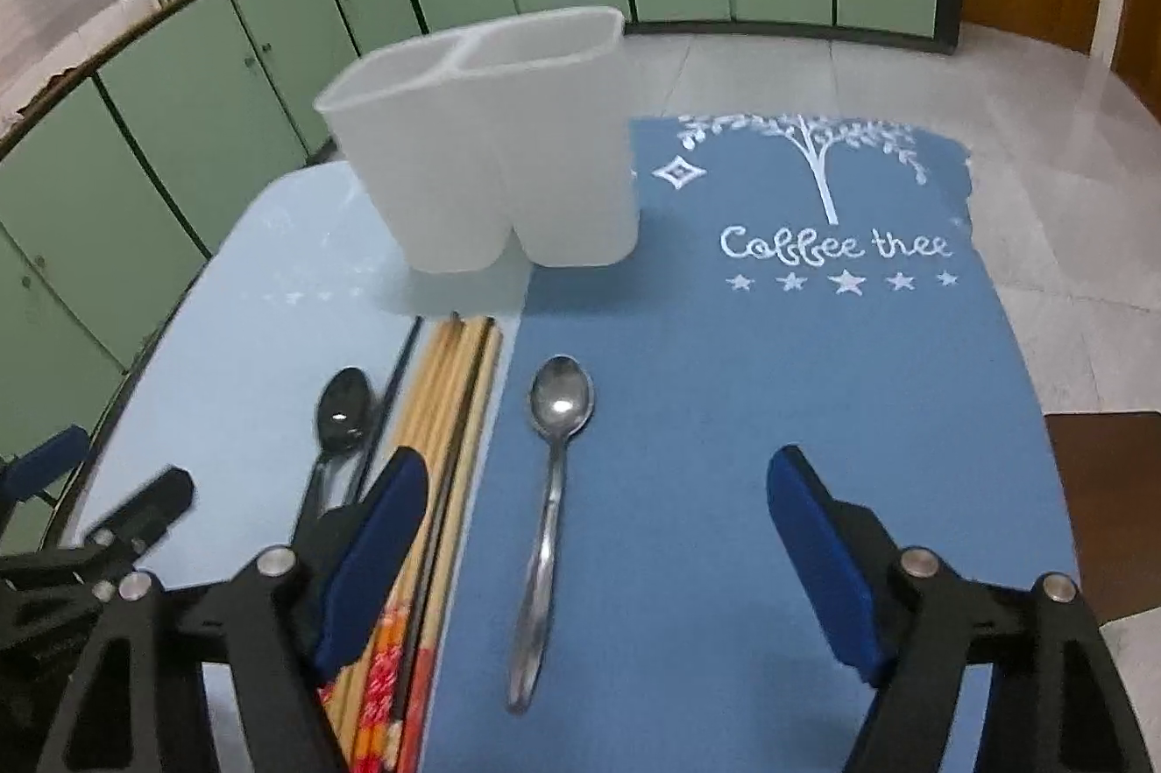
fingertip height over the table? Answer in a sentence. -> The drop is 8.0 centimeters.
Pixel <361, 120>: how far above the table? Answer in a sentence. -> Its height is 11.2 centimeters.
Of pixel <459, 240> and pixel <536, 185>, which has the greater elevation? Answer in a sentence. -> It's pixel <536, 185>.
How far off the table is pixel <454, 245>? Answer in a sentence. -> It's 2.0 centimeters up.
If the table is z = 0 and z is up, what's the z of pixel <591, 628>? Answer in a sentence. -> Its height is 0.0 centimeters.
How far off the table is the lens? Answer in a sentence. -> The camera is at 20.1 centimeters.
